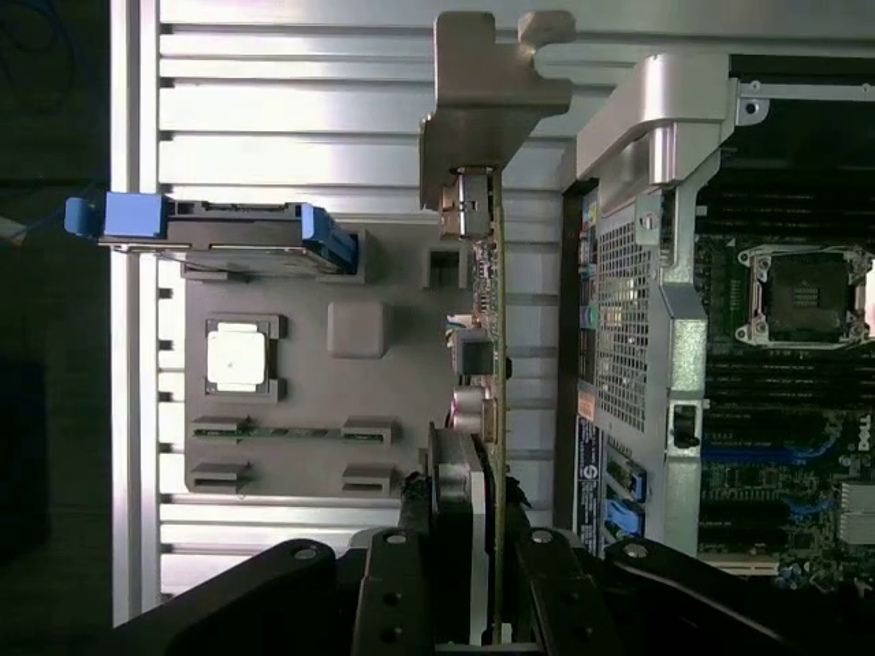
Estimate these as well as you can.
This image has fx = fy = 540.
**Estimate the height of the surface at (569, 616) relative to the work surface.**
32.2 cm

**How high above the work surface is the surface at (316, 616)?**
30.6 cm

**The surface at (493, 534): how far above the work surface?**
28.0 cm

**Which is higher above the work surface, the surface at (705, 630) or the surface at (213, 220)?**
The surface at (705, 630)

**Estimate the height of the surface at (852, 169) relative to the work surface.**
0.0 cm

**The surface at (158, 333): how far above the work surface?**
0.0 cm

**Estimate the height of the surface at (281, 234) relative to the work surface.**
15.0 cm

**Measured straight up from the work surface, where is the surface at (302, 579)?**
30.9 cm

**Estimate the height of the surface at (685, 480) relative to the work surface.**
15.4 cm

